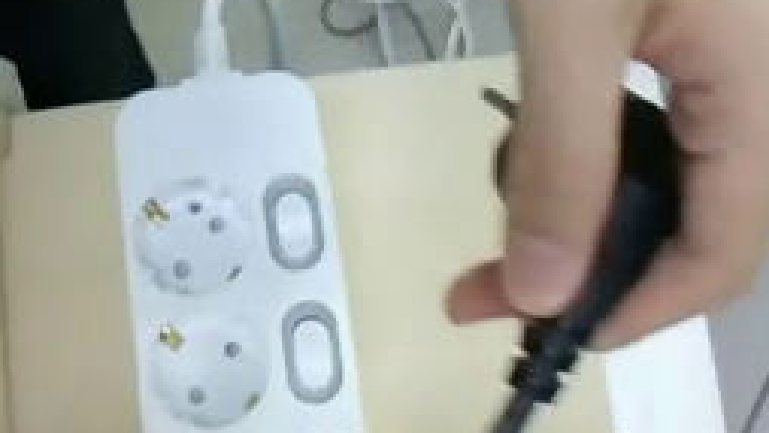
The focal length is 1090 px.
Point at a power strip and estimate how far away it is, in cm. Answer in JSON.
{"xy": [243, 328], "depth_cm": 33.9}
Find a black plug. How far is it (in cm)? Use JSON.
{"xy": [646, 201], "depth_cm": 20.6}
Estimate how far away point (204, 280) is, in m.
0.345
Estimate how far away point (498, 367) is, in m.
0.370
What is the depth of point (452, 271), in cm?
38.1
